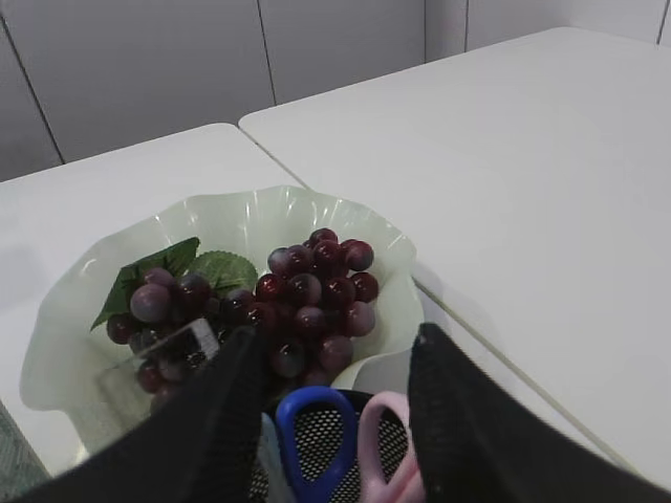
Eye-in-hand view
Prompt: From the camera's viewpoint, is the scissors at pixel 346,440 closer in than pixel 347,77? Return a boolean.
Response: true

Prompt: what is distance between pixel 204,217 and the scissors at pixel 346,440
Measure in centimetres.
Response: Best guess: 25.1 cm.

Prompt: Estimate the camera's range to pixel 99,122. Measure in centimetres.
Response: Approximately 93.1 cm.

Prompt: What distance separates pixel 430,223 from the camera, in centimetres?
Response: Around 43.1 cm.

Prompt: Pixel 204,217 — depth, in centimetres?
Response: 38.1 cm from the camera.

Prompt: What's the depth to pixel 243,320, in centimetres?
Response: 25.4 cm, roughly.

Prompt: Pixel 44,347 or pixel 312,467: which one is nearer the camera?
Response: pixel 312,467

